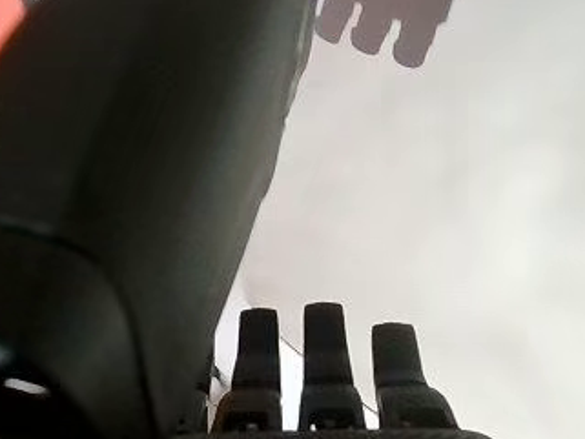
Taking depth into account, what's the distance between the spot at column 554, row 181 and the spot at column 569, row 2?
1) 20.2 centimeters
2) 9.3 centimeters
2)

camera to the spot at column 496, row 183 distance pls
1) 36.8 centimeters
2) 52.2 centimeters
1)

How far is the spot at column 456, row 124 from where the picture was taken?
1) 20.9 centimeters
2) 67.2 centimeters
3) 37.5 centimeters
3)

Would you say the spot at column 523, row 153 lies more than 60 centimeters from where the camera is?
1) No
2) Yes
1)

